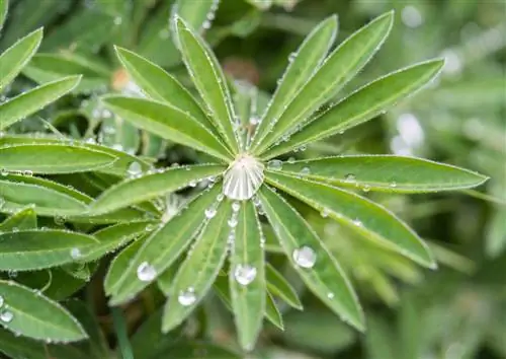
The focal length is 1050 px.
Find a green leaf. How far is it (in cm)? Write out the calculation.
Position in the image: (386, 173)
Opposite edges: (282, 167), (485, 180)
Size in the image = √((485 − 282)² + (180 − 167)²) = 203 px
True size ≈ 4.4 cm
Depth = focal length × true size / size in the image = 1050 × 4.4 / 203 = 22.8 cm
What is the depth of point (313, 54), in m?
0.247
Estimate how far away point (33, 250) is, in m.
0.221
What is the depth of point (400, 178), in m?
0.226
